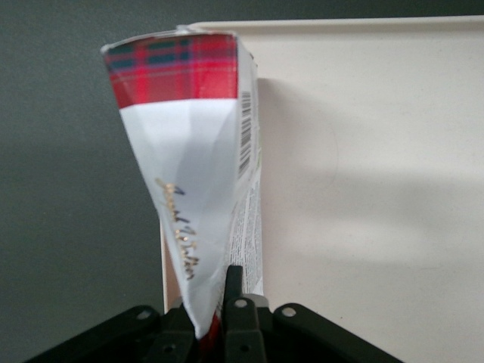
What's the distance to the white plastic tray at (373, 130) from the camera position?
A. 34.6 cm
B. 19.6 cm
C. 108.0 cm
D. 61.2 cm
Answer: B
